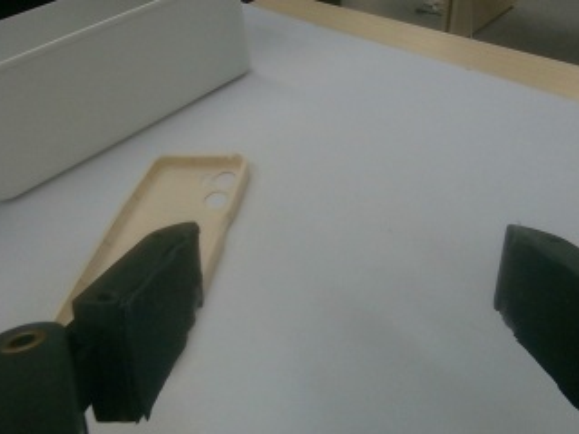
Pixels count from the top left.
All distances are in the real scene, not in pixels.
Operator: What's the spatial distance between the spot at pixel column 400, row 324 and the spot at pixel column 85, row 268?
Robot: 19.5 cm
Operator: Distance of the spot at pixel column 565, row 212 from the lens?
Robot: 22.9 cm
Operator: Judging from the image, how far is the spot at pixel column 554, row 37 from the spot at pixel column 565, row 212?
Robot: 195.3 cm
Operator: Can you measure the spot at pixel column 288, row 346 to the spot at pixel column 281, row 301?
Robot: 2.7 cm
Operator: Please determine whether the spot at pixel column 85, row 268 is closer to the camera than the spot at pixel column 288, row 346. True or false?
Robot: false
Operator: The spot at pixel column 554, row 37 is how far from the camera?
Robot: 168.5 cm
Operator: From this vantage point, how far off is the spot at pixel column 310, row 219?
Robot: 25.9 cm
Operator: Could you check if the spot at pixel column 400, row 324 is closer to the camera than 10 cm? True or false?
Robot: false
